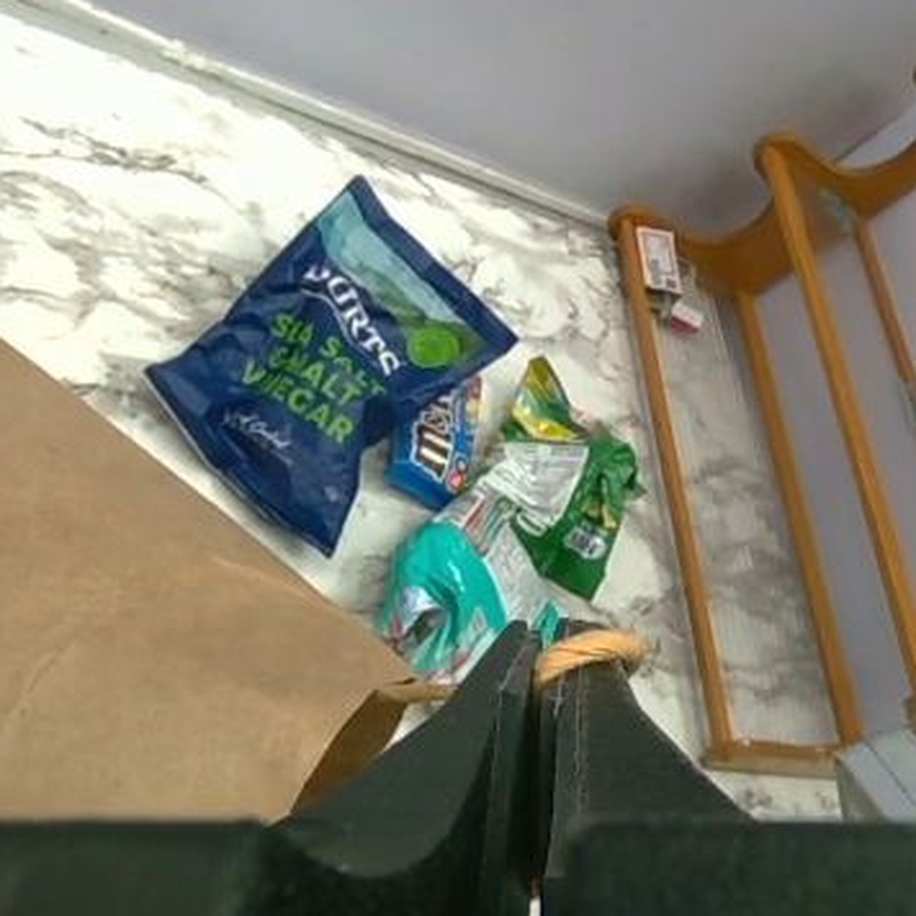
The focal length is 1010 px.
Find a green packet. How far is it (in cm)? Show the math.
Position in the image: (564, 467)
Edges: (500, 449), (625, 506)
Size in pixels = sqrt((625 - 500)**2 + (506 - 449)**2) = 137 px
Actual size ~ 8.8 cm
Depth = focal length * actual size / size in pixels = 1010 * 8.8 / 137 = 64.9 cm
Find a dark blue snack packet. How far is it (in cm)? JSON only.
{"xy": [351, 330], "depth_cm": 55.4}
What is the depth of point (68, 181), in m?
0.531
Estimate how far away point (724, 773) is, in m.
0.707
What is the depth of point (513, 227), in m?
0.809
